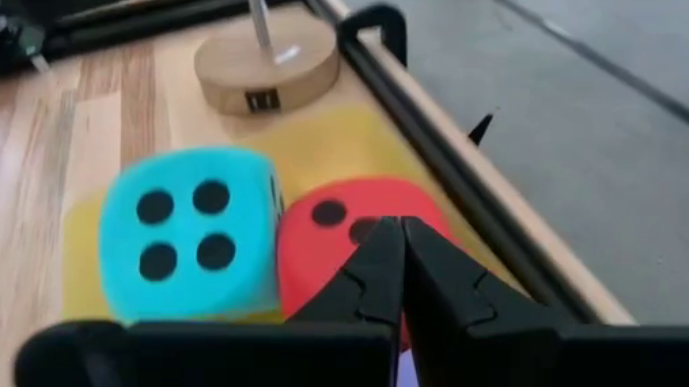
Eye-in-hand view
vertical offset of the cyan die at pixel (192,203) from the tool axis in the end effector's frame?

Down 0.036 m

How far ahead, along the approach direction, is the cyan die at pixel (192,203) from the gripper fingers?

0.088 m

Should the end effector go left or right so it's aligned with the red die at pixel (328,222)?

Left

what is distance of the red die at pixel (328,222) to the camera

0.204 m

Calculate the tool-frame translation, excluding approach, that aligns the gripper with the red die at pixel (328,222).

Left 0.025 m, then down 0.044 m

